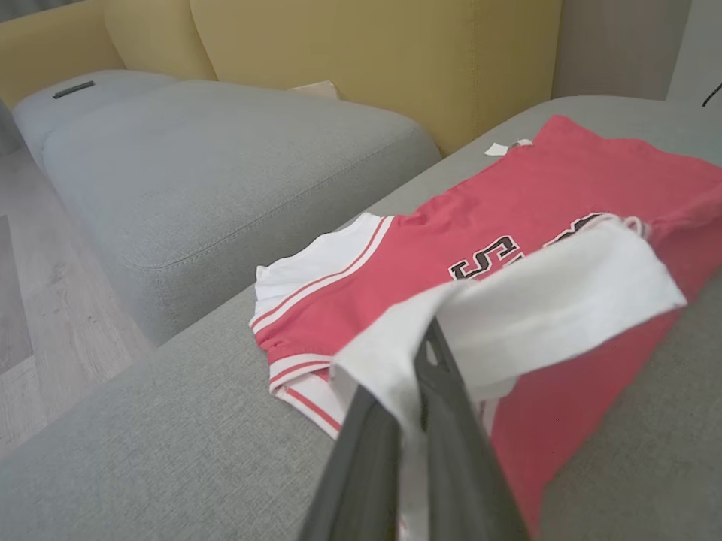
How much distance separates the camera from point [254, 477]? Use cm. Number only.
19.8
how much further back is point [59, 408] compared to point [253, 400]
Use cm. Number only.
55.8
Give me the depth of point [199, 168]. Use cm. Number only.
61.6
In this photo, does point [451, 272] lie less than 20 cm from the point the shot was taken from? Return a boolean.
False
